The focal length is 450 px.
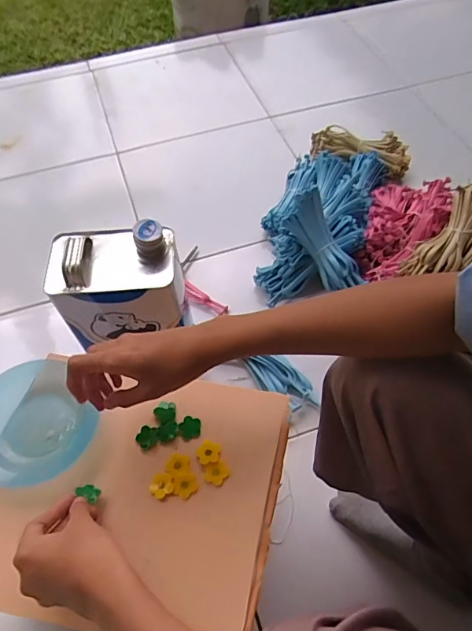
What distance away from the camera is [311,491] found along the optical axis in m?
0.638

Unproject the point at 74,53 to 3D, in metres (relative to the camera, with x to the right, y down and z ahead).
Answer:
(-0.635, -1.026, 1.810)

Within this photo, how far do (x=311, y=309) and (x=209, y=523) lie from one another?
0.219 meters

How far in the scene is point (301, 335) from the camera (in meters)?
0.371

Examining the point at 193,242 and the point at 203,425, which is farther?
the point at 193,242

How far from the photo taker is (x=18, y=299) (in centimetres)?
207.0

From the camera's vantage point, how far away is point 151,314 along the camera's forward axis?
0.613 m

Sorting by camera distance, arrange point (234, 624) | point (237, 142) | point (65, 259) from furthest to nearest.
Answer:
point (237, 142), point (65, 259), point (234, 624)

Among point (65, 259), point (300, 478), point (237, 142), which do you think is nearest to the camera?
point (65, 259)

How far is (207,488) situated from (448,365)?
0.798 feet

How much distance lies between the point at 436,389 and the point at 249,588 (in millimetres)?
231

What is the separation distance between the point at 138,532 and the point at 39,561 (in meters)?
0.099

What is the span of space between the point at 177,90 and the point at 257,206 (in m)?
0.433

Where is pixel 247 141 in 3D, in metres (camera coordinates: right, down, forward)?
(0.028, -0.405, 1.061)

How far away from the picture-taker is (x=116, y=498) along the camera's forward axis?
0.420 m

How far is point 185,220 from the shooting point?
1264 millimetres

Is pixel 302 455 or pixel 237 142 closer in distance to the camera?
pixel 302 455

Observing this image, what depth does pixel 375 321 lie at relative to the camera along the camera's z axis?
356 mm

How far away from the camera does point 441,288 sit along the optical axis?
33.9 cm

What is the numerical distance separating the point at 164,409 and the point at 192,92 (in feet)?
3.786

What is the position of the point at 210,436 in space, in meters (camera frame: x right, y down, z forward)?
(-0.025, 0.123, 0.449)

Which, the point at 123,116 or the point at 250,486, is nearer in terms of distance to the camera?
the point at 250,486

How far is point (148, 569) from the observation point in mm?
382
